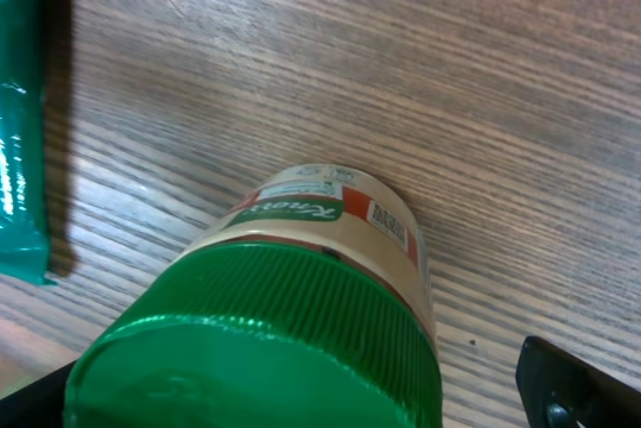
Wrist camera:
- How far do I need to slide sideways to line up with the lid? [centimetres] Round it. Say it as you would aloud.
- left one centimetre
